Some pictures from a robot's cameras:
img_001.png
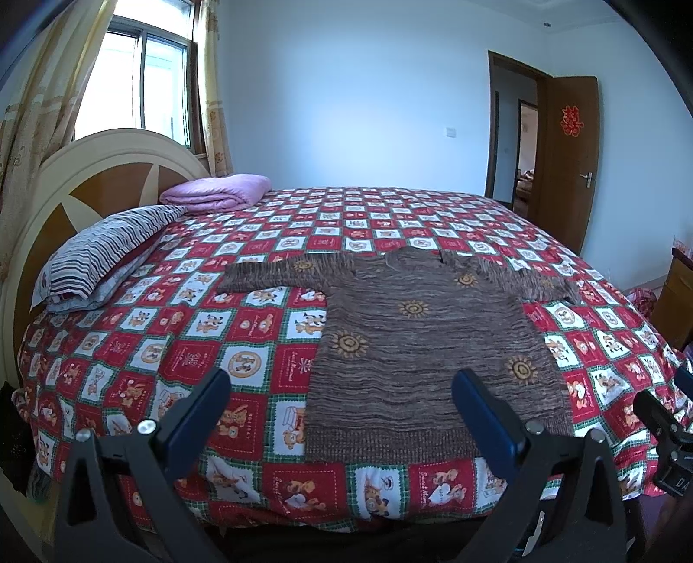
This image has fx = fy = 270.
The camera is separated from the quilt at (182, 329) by 43 cm.
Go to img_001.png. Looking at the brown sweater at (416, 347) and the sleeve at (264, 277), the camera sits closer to the brown sweater.
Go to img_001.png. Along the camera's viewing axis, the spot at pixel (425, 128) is 203 cm out.
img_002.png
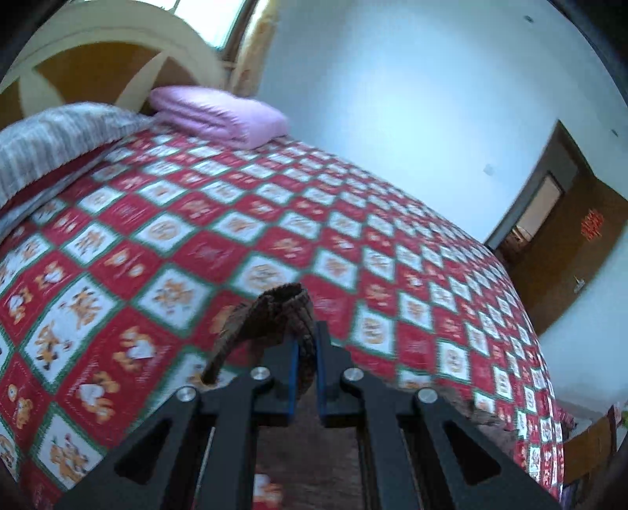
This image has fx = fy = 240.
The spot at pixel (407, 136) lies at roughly 162 cm from the camera.
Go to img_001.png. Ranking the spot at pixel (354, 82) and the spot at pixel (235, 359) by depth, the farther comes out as the spot at pixel (354, 82).
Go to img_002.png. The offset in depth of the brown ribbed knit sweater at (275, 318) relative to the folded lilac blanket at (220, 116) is -54 cm.
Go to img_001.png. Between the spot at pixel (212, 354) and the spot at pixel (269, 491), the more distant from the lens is the spot at pixel (212, 354).
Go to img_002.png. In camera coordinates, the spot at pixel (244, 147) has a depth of 73 cm.
